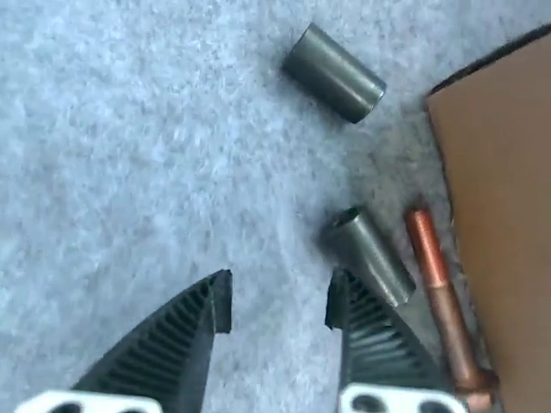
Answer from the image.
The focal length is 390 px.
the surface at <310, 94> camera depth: 144 mm
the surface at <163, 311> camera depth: 100 mm
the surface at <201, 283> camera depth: 112 mm
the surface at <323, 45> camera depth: 129 mm
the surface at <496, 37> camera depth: 164 mm
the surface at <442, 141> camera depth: 146 mm
